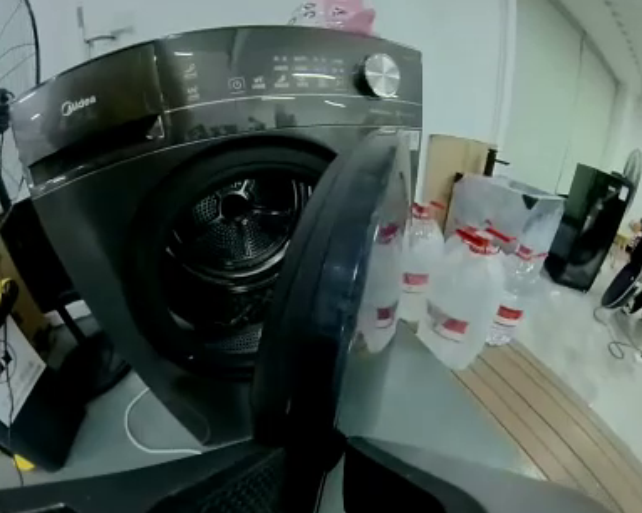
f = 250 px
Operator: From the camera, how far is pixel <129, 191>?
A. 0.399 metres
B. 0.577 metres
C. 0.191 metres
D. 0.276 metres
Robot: D
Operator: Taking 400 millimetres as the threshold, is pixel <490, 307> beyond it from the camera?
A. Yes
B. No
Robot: A
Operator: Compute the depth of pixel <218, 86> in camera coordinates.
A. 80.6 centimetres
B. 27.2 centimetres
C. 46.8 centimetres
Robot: B
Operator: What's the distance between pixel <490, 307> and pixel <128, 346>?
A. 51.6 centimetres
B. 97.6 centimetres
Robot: B
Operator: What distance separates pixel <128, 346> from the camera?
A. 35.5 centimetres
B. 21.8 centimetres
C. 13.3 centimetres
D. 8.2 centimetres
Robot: A
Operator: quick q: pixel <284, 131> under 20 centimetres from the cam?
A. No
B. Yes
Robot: A
